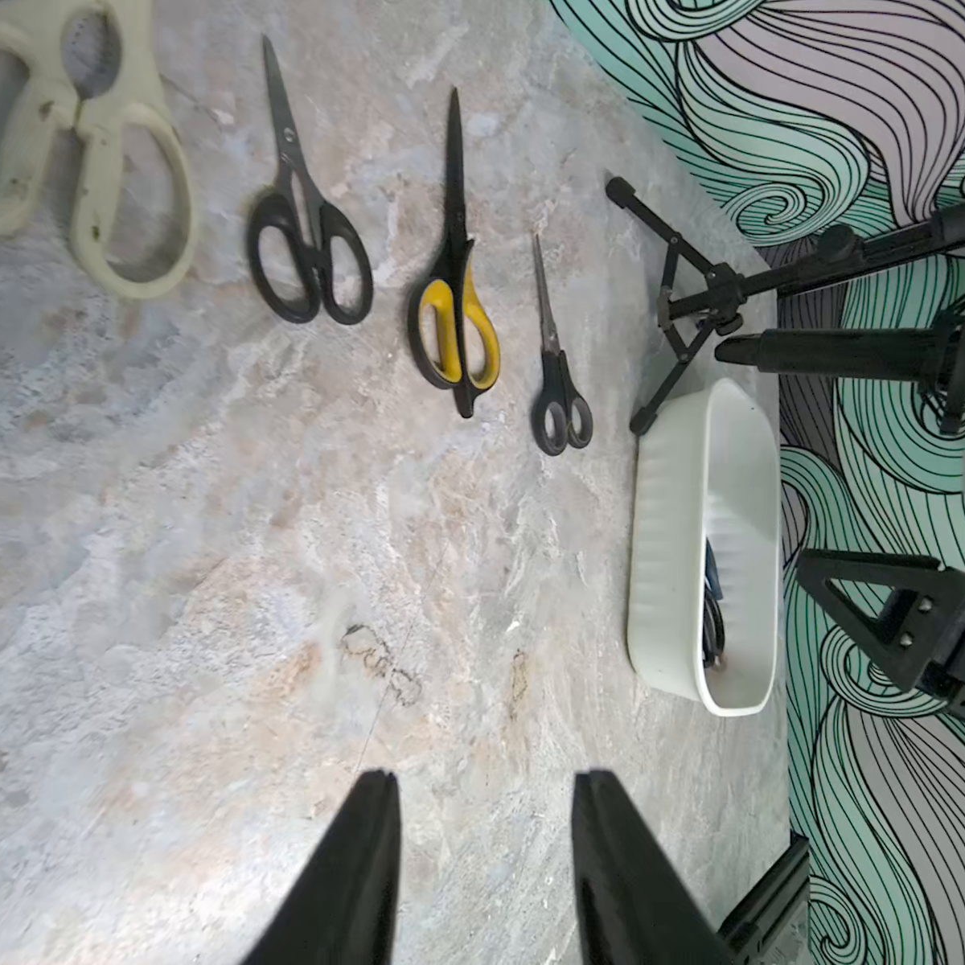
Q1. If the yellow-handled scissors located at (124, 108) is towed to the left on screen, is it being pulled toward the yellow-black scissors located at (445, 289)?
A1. No.

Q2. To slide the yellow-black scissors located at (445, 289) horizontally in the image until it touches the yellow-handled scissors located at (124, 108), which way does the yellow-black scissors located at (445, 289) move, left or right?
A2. Left.

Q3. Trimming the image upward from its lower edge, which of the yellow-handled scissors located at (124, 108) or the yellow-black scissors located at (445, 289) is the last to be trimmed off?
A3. The yellow-handled scissors.

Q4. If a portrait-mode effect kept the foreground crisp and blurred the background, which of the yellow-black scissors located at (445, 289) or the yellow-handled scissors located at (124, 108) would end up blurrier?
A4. The yellow-black scissors.

